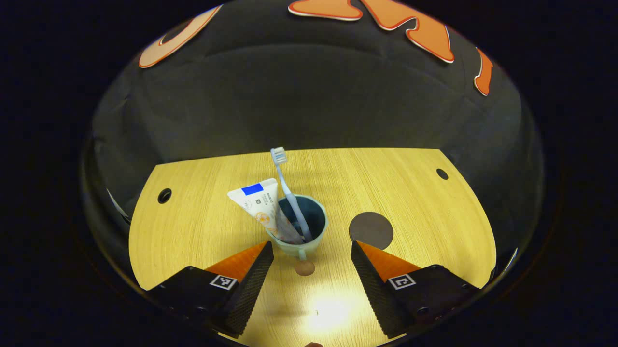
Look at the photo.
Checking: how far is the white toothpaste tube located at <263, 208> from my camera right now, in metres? ~0.138 metres
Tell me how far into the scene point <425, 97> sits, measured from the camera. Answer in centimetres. ~26.0 centimetres
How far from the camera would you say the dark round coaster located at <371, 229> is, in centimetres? ~28.7 centimetres
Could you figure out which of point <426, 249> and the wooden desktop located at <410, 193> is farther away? The wooden desktop located at <410, 193>
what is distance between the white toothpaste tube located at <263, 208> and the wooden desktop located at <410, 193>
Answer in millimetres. ~387 millimetres
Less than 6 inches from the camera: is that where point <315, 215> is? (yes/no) No
